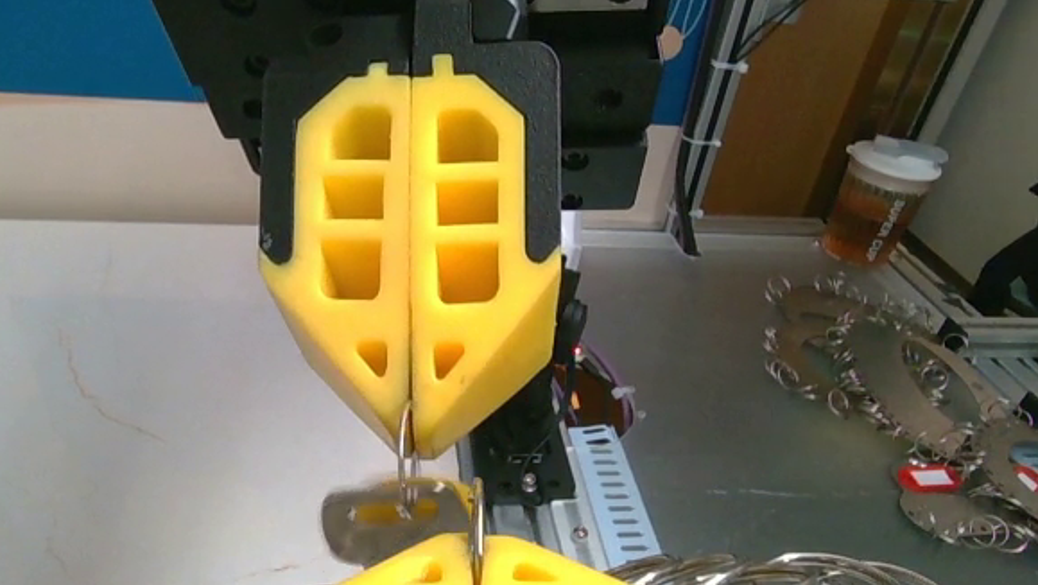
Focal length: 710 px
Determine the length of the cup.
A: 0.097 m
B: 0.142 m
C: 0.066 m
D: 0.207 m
B

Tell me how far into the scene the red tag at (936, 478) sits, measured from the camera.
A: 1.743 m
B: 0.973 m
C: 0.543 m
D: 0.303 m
C

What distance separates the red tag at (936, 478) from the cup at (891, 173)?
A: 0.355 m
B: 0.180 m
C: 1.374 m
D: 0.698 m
A

